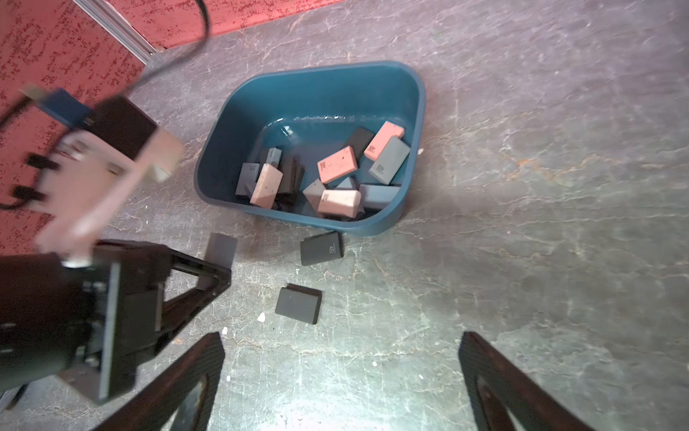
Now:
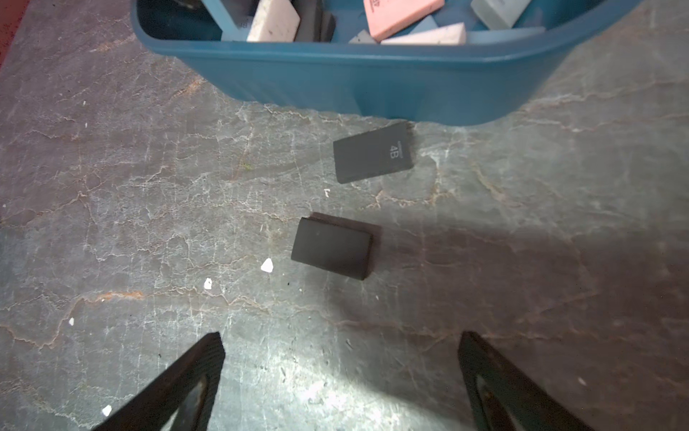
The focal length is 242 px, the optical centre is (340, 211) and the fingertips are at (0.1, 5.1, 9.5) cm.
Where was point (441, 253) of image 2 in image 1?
[356, 307]
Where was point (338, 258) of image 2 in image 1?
[301, 311]
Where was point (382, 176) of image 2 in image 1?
[327, 262]
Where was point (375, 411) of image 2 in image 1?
[320, 405]
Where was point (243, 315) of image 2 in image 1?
[245, 350]
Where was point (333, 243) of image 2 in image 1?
[299, 303]
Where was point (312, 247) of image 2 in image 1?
[287, 305]
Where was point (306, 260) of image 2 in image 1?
[284, 313]
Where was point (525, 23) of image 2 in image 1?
[395, 182]
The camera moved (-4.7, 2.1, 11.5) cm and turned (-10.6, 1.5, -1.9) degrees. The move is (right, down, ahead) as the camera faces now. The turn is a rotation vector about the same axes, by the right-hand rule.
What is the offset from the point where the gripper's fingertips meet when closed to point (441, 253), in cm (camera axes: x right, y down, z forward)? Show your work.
Match in image 1: (356, 307)
Lens distortion: small
Without the rotation = (356, 307) rotated by (10.6, -1.5, 1.9) degrees = (347, 258)
Disparity in x = 347 - 441 = -94 px
Pixels from centre = 347 - 340 = 7 px
Depth = (focal length × move right - pixels from centre × move ahead) / disparity = (242 × (-4.7) - 7 × 11.5) / (-94) = (-1137.4 - 80.5) / (-94) = -1217.9 / (-94) = 13.0 cm
Right of the camera ≈ 5.5 cm
Down from the camera ≈ 2.1 cm
From the fingertips = (right, down, depth) - fingertips = (5.5, 2.1, 13.0) - (0.1, 5.1, 9.5) = (5.4, -3.0, 3.5) cm
Would closing now pinch that exact spot? no
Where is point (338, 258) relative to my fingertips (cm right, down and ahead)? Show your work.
Match in image 1: (301, 311)
Lens distortion: small
Without the rotation = (301, 311) rotated by (10.6, -1.5, 1.9) degrees = (294, 261)
Disparity in x = 294 - 338 = -44 px
Pixels from centre = 294 - 340 = -46 px
Depth = (focal length × move right - pixels from centre × move ahead) / disparity = (242 × (-4.7) - (-46) × 11.5) / (-44) = (-1137.4 - (-529)) / (-44) = -608.4 / (-44) = 13.8 cm
Right of the camera ≈ -0.1 cm
Down from the camera ≈ 2.5 cm
From the fingertips = (right, down, depth) - fingertips = (-0.1, 2.5, 13.8) - (0.1, 5.1, 9.5) = (-0.2, -2.6, 4.3) cm
Would closing now pinch that exact spot? no
